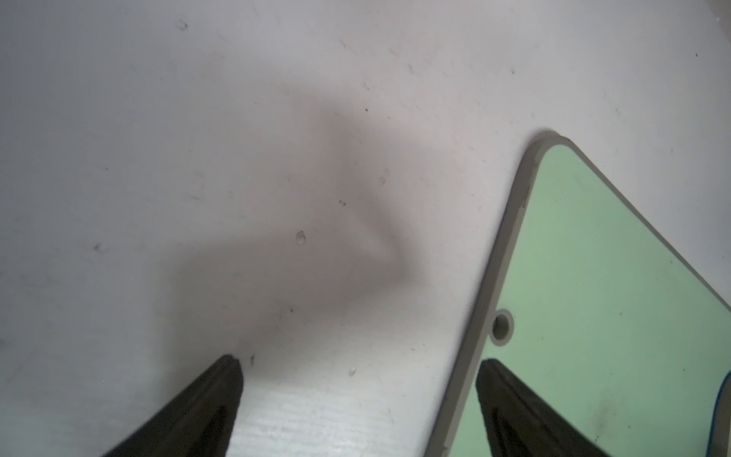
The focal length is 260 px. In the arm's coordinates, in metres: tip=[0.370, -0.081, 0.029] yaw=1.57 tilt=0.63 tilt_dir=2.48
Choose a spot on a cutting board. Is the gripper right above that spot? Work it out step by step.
Cutting board: pixel (593, 276)
Going straight down, the gripper lands at: (348, 351)
Error right in the picture ≈ 0.168 m
Error up in the picture ≈ 0.018 m
Picture right, in the arm's axes = (cos(yaw), sin(yaw)) = (cos(1.57), sin(1.57)) = (0.001, 1.000)
Picture up, in the arm's axes = (-sin(yaw), cos(yaw)) = (-1.000, 0.001)
Move = error right × picture right + error up × picture up = 0.168 × (0.001, 1.000) + 0.018 × (-1.000, 0.001) = (-0.018, 0.168) m
Target = tip + move = (0.370, -0.081) + (-0.018, 0.168) = (0.352, 0.087) m
Length of the move = √((-0.018)² + 0.168²) = 0.169 m
Lined up (within 0.02 m)? 0.169 ≥ 0.02, so no
